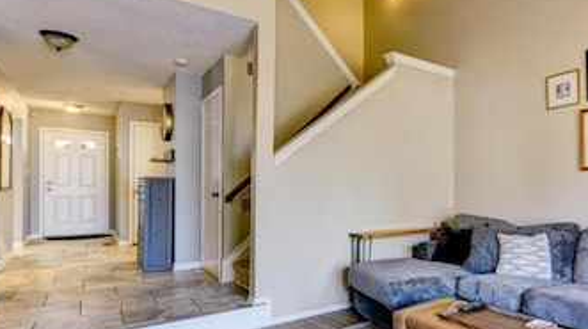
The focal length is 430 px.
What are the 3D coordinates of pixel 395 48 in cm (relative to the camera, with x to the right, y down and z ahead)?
(134, -151, 552)

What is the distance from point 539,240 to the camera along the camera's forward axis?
308 cm

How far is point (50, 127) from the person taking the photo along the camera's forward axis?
8.67 m

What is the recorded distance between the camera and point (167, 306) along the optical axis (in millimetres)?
3873

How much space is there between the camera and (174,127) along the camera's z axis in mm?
5681

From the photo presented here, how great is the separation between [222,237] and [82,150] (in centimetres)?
506

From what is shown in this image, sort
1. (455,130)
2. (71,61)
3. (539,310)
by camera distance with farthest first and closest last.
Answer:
(71,61)
(455,130)
(539,310)

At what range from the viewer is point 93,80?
20.1 feet

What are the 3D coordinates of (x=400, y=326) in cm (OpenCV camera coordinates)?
(64, 98, 248)

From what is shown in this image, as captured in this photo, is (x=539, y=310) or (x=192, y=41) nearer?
(x=539, y=310)

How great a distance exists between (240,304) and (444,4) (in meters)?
3.79

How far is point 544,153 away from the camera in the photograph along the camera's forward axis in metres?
3.44

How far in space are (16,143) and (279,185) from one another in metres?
5.04

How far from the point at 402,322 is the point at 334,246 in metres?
1.55

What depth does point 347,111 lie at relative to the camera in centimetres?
404

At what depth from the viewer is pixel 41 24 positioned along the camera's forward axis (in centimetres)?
420

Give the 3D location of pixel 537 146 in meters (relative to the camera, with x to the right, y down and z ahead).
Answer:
(2.20, -0.17, 3.50)

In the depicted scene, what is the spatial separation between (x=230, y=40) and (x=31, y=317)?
2691 mm

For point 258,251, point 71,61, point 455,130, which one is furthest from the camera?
point 71,61

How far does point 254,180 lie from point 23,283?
107 inches

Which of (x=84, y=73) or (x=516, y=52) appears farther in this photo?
(x=84, y=73)

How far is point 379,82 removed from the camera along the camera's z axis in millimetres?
4169

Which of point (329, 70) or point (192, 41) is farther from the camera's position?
point (329, 70)
